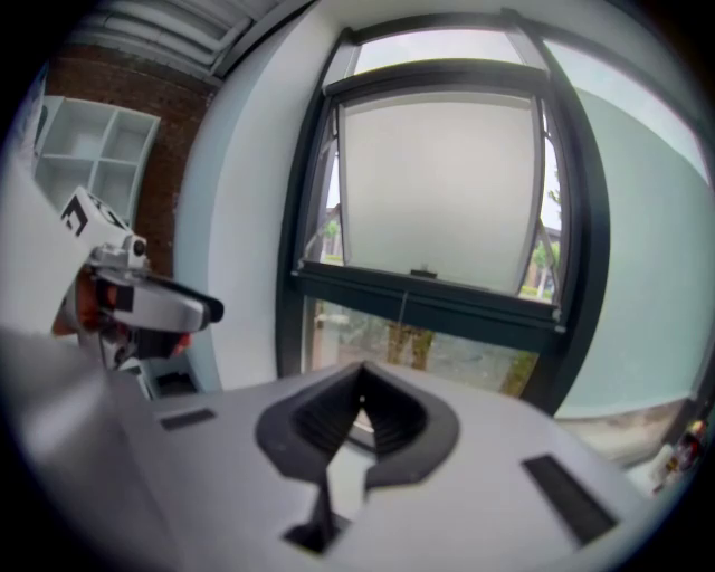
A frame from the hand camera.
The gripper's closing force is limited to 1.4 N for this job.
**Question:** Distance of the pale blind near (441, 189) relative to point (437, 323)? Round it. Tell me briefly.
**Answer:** Around 20 in.

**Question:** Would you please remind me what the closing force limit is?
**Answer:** 1.4 N

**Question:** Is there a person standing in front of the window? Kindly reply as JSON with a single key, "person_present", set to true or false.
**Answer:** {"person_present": false}

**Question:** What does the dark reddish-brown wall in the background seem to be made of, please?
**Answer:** It seems to be made of brick.

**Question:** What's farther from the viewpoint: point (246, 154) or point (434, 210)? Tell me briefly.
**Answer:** point (434, 210)

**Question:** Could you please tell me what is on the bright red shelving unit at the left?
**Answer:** The shelving unit is white, not red.

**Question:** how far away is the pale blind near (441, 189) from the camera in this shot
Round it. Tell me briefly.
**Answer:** 22 in.

